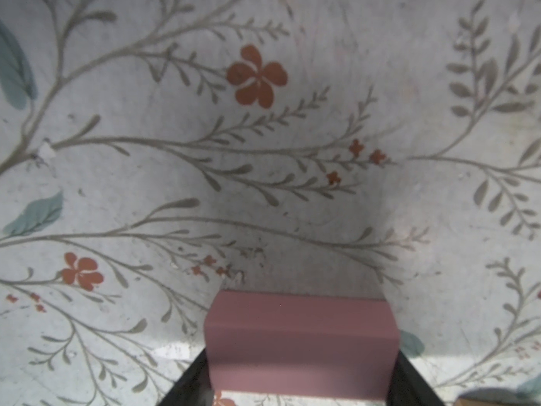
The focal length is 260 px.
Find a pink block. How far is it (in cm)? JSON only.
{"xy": [284, 344], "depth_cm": 8.2}
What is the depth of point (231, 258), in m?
0.088
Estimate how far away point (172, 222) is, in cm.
8.4
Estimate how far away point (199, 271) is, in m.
0.090
